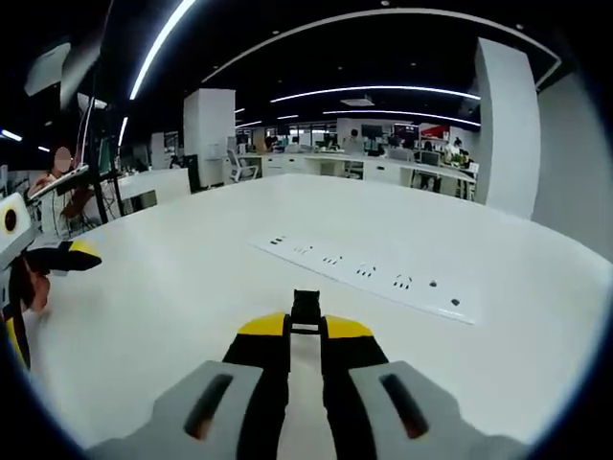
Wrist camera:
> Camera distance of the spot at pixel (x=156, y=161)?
13.9 ft.
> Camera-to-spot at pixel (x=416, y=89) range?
10.2 ft.
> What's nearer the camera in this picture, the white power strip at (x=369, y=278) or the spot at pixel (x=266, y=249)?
The white power strip at (x=369, y=278).
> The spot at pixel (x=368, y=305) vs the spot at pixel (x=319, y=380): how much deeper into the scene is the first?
0.2 ft.
